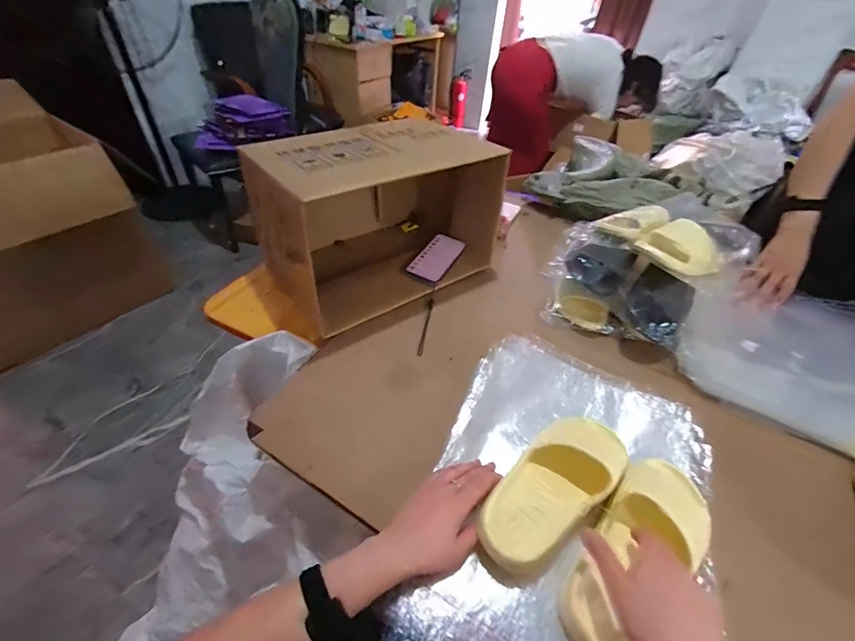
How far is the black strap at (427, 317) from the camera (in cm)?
70.6
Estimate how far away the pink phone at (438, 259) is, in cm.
80.5
